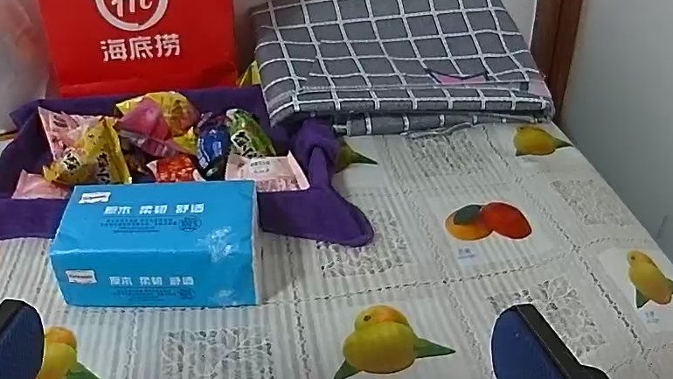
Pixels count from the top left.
- Ignoring how they appear in the image, which is bigger: the grey checked cloth seen at (x=430, y=56) or the blue tissue pack seen at (x=128, y=245)?
- the grey checked cloth
- In this wrist-camera shot, is the purple cloth seen at (x=318, y=214) to the right or the left of the grey checked cloth seen at (x=430, y=56)?
- left
- The blue tissue pack seen at (x=128, y=245) stays where it is. Does the grey checked cloth seen at (x=430, y=56) need to be moved left or right to reach it?
- left
- compared to the blue tissue pack seen at (x=128, y=245), is the grey checked cloth seen at (x=430, y=56) farther from or closer to the camera?
- farther
